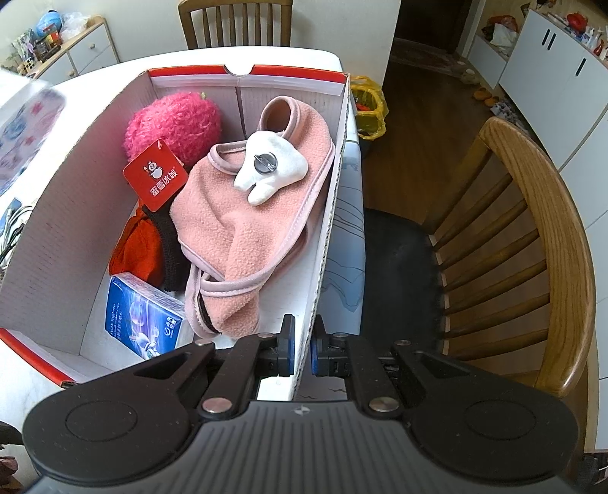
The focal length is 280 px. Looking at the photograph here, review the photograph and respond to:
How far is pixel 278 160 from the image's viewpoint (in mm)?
205

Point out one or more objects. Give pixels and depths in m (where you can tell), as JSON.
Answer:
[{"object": "red tag", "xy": [155, 178], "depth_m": 0.193}, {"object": "pink fleece garment", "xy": [247, 227], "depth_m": 0.200}, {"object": "blue packet", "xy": [142, 317], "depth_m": 0.171}, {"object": "wooden chair", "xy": [567, 253]}, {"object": "pink fluffy toy", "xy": [175, 121], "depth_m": 0.197}, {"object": "white tooth plush", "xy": [268, 167], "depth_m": 0.205}]

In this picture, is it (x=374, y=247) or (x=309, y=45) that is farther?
(x=309, y=45)

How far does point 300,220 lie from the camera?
21.1 cm

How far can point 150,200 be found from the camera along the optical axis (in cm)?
19.4

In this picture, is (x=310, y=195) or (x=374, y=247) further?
(x=374, y=247)

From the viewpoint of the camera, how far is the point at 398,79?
67.41 inches

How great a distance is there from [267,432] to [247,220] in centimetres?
17.4

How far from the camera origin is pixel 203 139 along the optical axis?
8.71 inches

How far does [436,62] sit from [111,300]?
2.799 meters

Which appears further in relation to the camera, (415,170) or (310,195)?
(415,170)

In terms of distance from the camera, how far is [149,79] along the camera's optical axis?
0.703 feet

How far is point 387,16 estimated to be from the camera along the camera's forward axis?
0.804m

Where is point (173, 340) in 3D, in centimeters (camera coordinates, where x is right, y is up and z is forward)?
(-8.9, -5.8, 16.9)

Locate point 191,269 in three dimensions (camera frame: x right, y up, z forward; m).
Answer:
(-0.086, -0.011, 0.199)

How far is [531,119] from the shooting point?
1.337 meters

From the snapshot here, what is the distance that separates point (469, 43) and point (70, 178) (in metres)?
3.082

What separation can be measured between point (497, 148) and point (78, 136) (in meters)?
0.699
